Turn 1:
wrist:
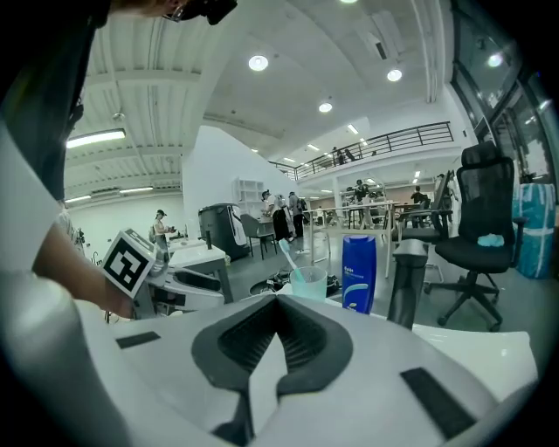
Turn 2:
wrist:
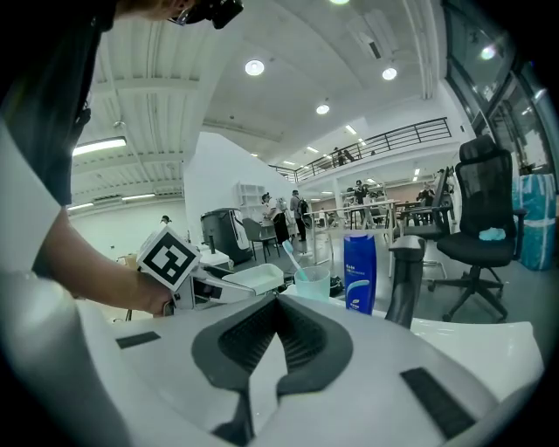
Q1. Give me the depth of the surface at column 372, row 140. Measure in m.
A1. 4.33 metres

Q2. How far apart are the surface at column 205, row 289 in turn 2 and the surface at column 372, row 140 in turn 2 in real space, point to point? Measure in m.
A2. 6.95 metres

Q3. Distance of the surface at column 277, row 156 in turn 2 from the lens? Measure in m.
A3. 7.68 metres

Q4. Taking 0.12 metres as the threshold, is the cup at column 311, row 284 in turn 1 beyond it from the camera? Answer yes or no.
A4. yes

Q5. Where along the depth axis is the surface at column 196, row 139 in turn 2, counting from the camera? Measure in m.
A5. 1.73 metres

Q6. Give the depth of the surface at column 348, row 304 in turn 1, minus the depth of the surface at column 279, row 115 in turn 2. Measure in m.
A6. -4.56 metres

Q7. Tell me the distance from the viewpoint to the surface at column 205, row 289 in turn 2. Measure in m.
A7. 0.18 metres

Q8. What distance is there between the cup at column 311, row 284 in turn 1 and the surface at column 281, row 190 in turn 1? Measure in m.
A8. 4.51 metres

